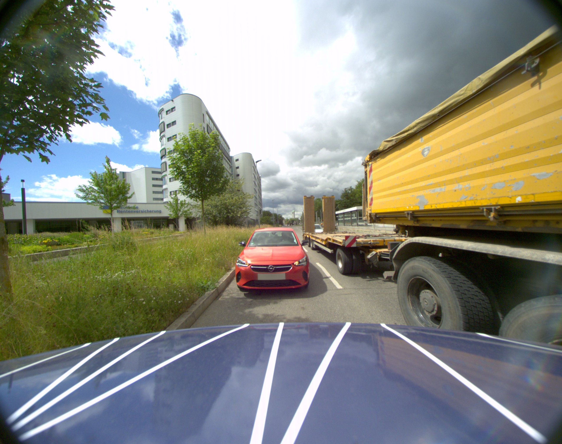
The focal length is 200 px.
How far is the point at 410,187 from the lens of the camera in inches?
92.4

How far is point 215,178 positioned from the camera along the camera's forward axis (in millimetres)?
10948

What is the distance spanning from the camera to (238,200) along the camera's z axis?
19.9m

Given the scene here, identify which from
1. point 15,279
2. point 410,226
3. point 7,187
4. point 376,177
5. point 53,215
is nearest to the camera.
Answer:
point 410,226

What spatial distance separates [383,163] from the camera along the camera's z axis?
118 inches

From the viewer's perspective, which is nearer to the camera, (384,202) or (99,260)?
(384,202)

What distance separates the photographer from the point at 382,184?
9.99 feet

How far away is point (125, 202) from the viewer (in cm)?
1681

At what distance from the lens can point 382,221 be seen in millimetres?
3029

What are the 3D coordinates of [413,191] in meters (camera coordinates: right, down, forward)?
(1.53, -0.38, 2.30)

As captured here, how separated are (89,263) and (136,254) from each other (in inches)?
52.6

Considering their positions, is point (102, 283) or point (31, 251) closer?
point (102, 283)

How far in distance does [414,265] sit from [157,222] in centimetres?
4829

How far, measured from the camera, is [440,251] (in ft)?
8.02

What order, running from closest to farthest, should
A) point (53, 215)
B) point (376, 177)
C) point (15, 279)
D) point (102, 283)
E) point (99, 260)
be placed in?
1. point (376, 177)
2. point (102, 283)
3. point (15, 279)
4. point (99, 260)
5. point (53, 215)

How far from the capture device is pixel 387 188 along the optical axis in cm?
288

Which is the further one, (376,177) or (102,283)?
(102,283)

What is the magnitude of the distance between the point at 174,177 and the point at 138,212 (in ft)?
99.5

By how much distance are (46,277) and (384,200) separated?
7504 millimetres

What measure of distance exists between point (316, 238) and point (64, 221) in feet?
161

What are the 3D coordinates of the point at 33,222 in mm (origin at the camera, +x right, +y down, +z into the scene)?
(-36102, -253, 28683)

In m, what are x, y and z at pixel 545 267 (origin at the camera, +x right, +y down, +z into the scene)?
(2.04, 0.34, 1.53)

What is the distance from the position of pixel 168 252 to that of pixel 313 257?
5987 mm
